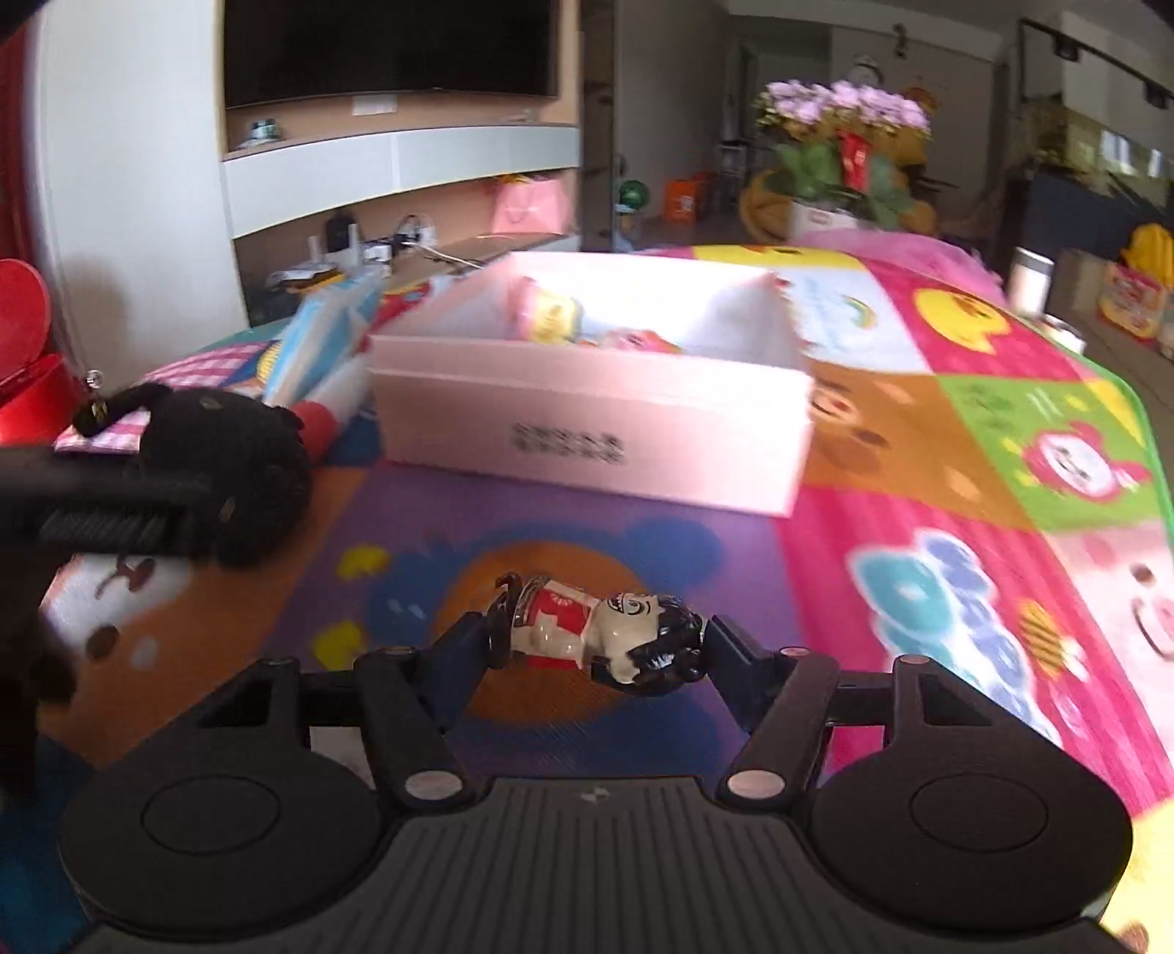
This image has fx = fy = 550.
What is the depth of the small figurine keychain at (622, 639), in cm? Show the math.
Actual size ~ 4.9 cm
Endpoints: (491, 619), (700, 652)
Apparent size = sqrt((700 - 491)**2 + (652 - 619)**2) = 212 px
Depth = focal length * actual size / apparent size = 550 * 4.9 / 212 = 12.7 cm
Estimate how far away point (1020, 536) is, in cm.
25.1
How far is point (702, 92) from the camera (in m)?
3.795
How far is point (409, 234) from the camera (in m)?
1.787
